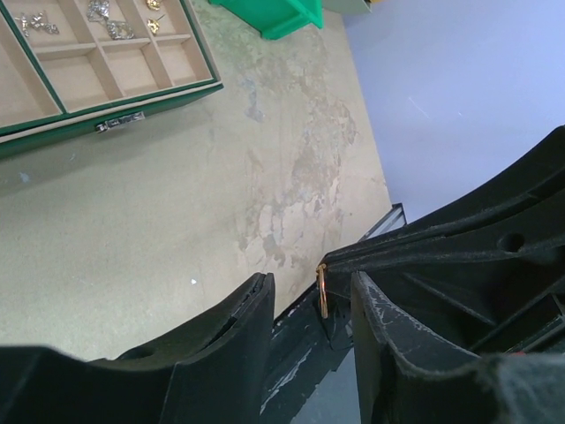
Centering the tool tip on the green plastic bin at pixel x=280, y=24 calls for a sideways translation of 5.9 centimeters to the left.
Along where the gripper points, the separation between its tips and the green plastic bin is 43.8 centimeters.
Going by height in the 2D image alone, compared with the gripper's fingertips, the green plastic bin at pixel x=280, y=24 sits higher.
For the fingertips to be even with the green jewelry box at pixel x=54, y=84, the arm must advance 15.4 centimeters.
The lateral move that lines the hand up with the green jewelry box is 17.8 centimeters to the left.
